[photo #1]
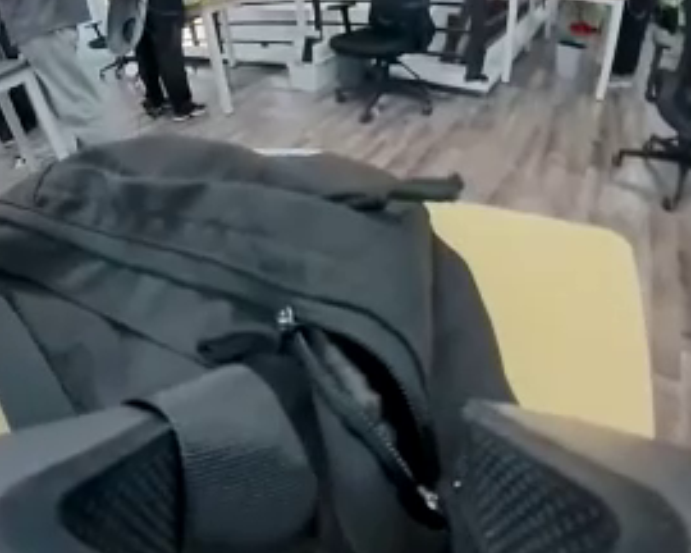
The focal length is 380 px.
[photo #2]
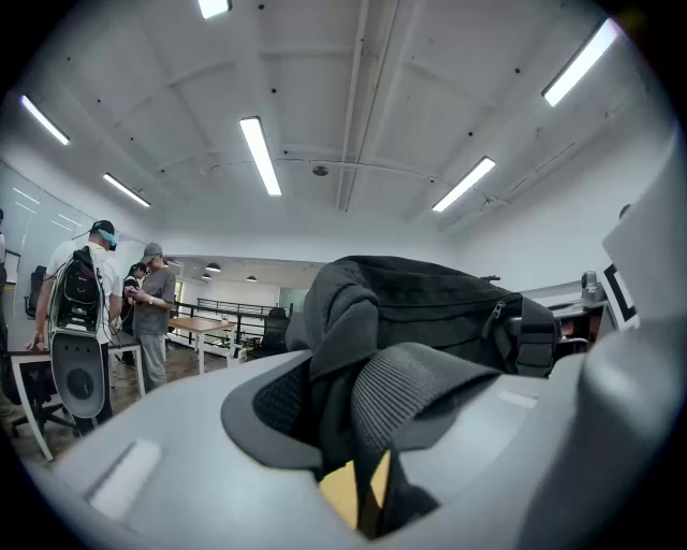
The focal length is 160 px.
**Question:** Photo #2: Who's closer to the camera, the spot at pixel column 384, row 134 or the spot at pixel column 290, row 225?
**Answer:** The spot at pixel column 384, row 134.

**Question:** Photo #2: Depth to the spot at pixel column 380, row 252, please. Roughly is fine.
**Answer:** 3.4 m.

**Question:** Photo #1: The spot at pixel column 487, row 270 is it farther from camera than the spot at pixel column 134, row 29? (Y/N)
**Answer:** N.

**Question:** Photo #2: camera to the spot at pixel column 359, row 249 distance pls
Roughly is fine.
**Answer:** 3.4 m.

